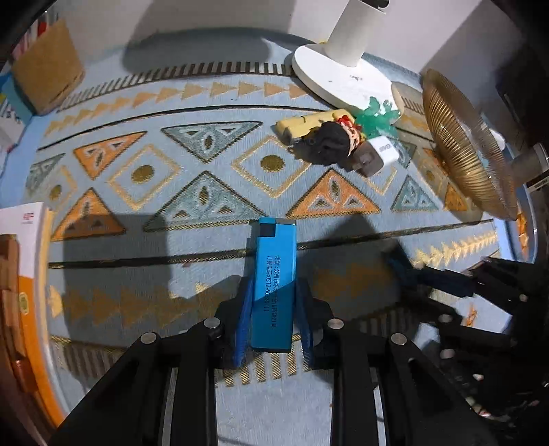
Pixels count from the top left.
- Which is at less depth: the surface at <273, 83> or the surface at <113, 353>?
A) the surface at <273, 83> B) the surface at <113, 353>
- B
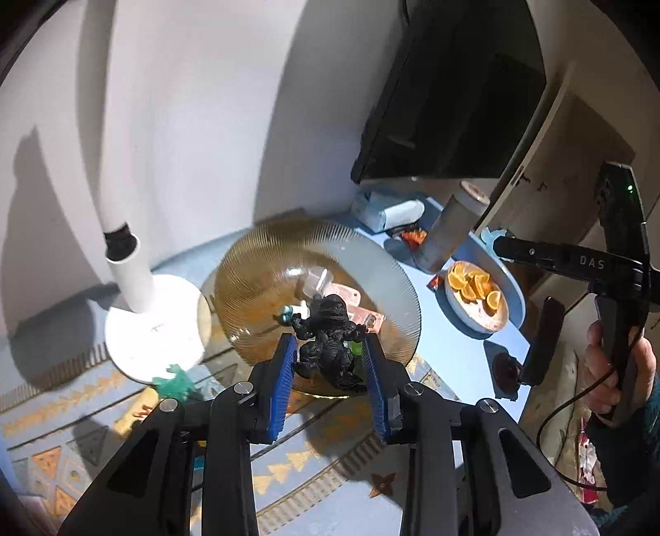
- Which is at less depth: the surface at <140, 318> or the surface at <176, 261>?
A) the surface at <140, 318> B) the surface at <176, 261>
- A
